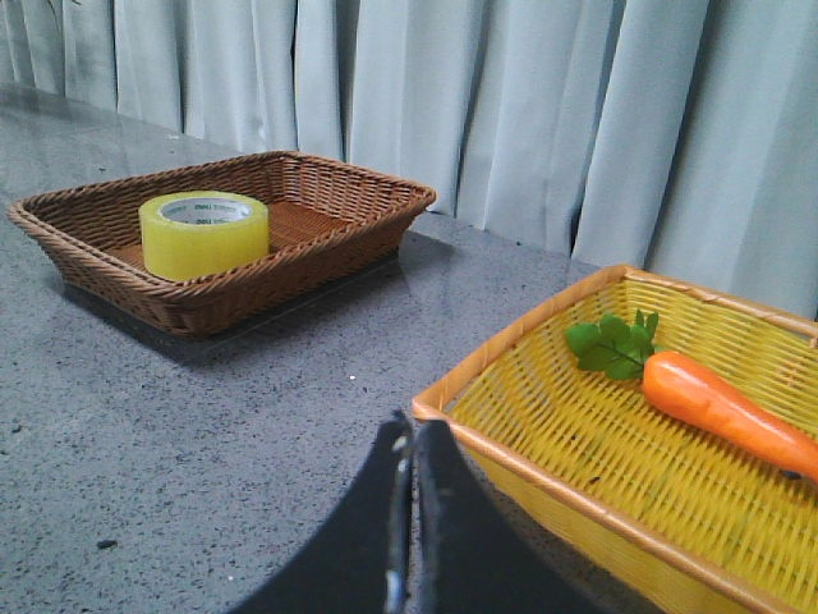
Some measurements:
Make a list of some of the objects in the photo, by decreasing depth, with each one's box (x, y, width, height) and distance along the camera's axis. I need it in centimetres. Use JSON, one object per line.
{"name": "brown wicker basket", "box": [9, 152, 427, 186], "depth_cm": 71.9}
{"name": "gray curtain", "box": [0, 0, 818, 319], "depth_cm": 61.6}
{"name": "yellow tape roll", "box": [139, 191, 129, 90], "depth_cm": 52.4}
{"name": "orange toy carrot", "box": [566, 312, 252, 170], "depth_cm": 41.3}
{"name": "yellow basket", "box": [413, 266, 405, 348], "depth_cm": 35.3}

